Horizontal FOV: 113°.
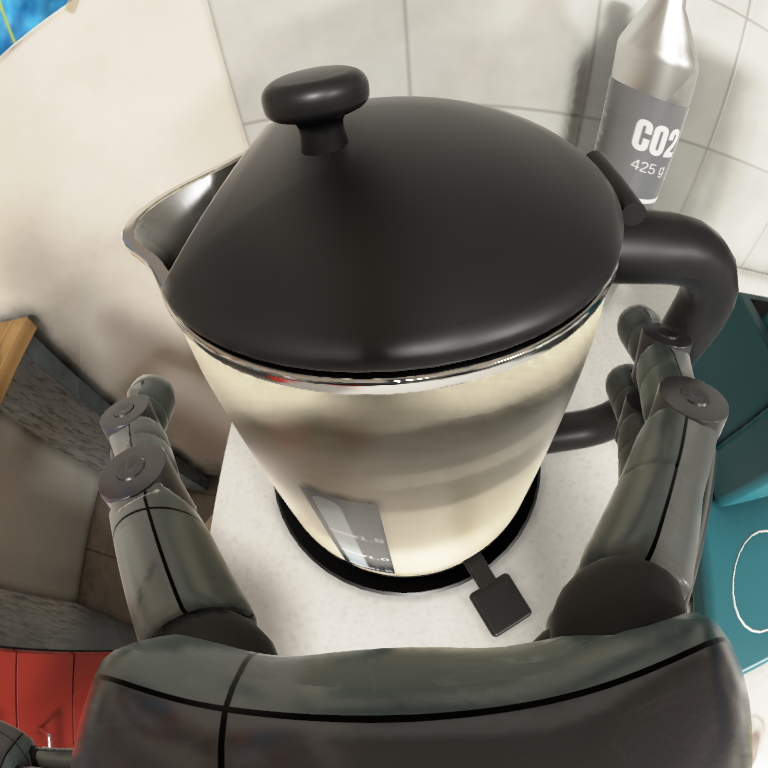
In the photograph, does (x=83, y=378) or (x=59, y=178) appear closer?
(x=59, y=178)

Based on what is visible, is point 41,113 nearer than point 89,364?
Yes

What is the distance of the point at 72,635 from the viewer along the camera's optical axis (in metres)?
0.59

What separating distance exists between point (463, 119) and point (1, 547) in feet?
4.85

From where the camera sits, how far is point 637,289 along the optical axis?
34.2cm

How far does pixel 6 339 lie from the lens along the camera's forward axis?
0.45 m

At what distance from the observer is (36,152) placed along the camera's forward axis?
25.5cm

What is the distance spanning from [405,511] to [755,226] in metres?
0.54

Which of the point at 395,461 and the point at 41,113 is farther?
the point at 41,113

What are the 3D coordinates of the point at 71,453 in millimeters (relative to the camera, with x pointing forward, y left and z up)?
(1044, 1104, -246)

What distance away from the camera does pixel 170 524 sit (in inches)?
2.47

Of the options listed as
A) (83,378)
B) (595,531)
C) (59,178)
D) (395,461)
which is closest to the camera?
(595,531)

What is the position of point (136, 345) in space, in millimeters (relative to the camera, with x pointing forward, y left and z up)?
(583, 434, 68)

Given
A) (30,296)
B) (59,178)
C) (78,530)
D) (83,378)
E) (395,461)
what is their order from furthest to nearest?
(78,530) → (83,378) → (30,296) → (59,178) → (395,461)

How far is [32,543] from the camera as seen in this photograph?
0.84 metres

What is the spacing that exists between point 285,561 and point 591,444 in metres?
0.21

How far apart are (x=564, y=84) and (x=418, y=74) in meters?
0.12

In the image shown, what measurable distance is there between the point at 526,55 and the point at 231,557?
441 mm

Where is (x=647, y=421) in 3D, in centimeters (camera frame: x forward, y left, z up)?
(6.5, -5.3, -0.8)

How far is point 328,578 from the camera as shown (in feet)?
0.76

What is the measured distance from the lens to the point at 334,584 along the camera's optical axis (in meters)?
0.23

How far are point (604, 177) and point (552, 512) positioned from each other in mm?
225

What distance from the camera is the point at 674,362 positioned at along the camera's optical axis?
0.07 m
